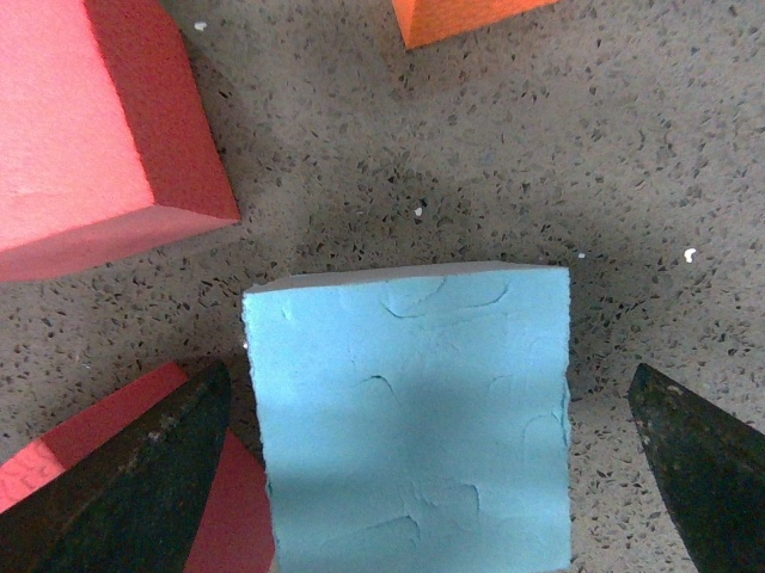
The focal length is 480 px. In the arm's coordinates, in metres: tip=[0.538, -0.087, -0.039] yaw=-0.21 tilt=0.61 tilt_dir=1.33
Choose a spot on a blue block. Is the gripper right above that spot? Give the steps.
Blue block: at (412, 390)
Spot straight below the gripper: (423, 393)
Error right in the picture ≈ -0.004 m
Error up in the picture ≈ 0.003 m
Picture right, in the arm's axes = (cos(yaw), sin(yaw)) = (cos(-0.21), sin(-0.21)) = (0.978, -0.208)
Picture up, in the arm's axes = (-sin(yaw), cos(yaw)) = (0.208, 0.978)
Move = error right × picture right + error up × picture up = -0.004 × (0.978, -0.208) + 0.003 × (0.208, 0.978) = (-0.003, 0.004) m
New position = tip + move = (0.538, -0.087) + (-0.003, 0.004) = (0.535, -0.083) m
Length of the move = √((-0.003)² + 0.004²) = 0.005 m
Lined up (within 0.02 m)? 0.005 < 0.02, so yes
